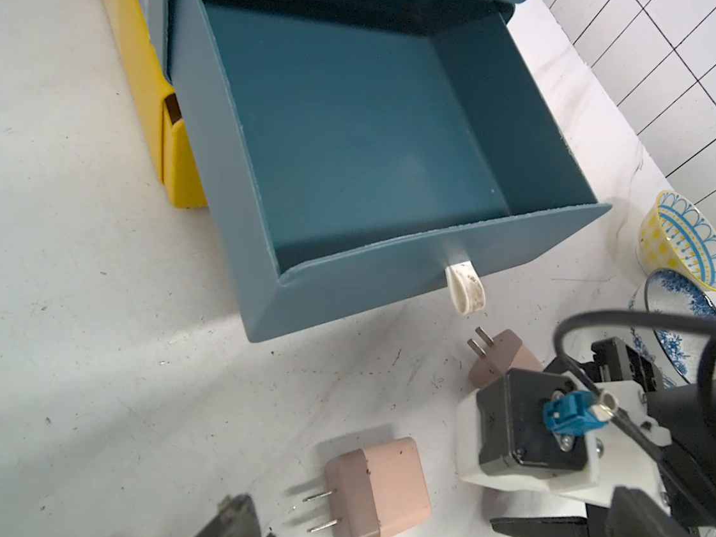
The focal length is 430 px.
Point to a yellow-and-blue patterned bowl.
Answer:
(682, 242)

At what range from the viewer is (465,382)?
292 mm

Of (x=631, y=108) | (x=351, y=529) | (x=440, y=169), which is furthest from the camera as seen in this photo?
(x=631, y=108)

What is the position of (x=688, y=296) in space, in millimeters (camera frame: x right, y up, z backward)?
(324, -26, -376)

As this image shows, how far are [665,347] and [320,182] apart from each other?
1.029 ft

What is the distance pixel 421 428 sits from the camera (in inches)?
10.46

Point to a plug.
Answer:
(377,495)

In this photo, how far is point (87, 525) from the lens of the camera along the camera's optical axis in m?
0.195

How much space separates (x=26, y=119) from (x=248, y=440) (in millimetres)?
202

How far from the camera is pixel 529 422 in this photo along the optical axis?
0.607 ft

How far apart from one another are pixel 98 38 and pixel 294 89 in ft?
0.521

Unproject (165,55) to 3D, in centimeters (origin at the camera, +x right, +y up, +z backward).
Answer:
(-7.8, 8.4, -19.4)

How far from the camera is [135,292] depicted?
241 mm

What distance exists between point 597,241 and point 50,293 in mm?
457

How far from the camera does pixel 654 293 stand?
37.4cm

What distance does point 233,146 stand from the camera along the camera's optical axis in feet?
0.481

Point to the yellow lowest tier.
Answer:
(138, 47)

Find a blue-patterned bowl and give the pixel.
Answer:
(676, 305)

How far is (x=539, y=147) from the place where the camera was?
0.232m

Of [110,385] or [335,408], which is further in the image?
[335,408]

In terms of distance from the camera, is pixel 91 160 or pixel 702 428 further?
pixel 91 160
